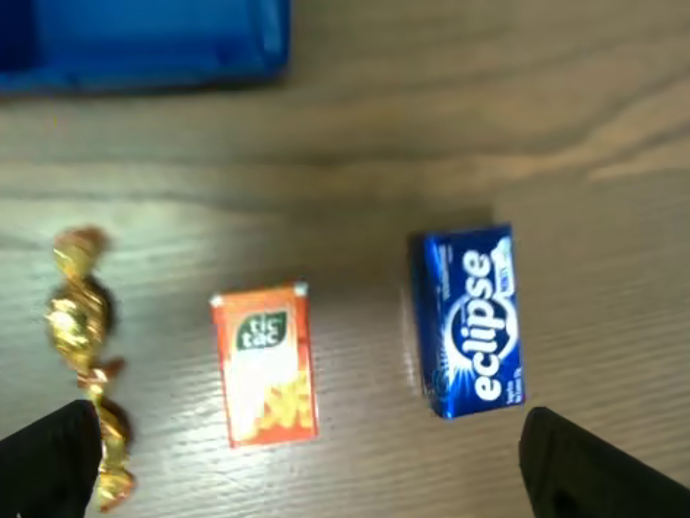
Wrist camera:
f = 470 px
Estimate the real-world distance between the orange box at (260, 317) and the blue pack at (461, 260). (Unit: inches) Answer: 3.1
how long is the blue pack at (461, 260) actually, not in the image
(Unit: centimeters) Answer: 7.1
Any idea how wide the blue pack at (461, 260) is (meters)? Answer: 0.039
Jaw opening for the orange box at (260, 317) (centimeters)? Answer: 3.4
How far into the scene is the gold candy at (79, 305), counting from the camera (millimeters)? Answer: 177
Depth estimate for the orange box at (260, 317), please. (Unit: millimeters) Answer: 180
